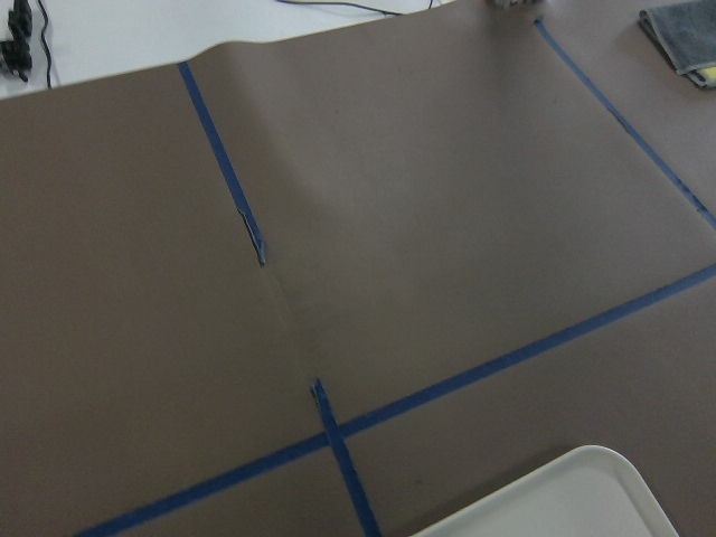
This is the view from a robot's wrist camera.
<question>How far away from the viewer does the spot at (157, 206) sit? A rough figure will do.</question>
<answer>Approximately 369 mm</answer>
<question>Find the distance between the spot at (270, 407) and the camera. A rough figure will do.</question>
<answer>Approximately 317 mm</answer>
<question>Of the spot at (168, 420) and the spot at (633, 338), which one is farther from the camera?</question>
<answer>The spot at (633, 338)</answer>
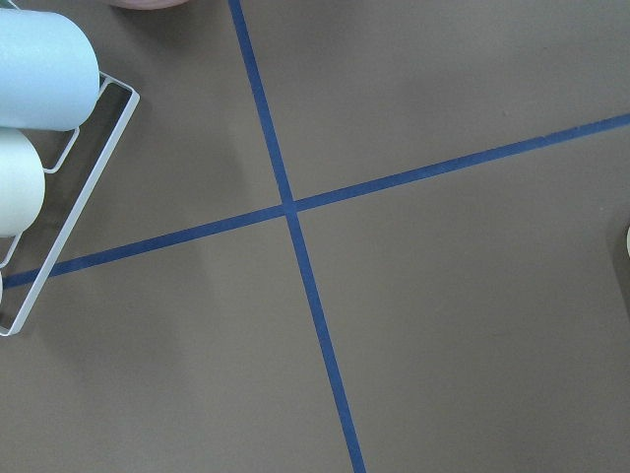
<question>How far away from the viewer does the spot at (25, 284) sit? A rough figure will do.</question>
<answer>Approximately 384 mm</answer>
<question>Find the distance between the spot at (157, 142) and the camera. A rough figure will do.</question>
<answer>Approximately 394 mm</answer>
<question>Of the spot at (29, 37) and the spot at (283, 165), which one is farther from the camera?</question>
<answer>The spot at (283, 165)</answer>
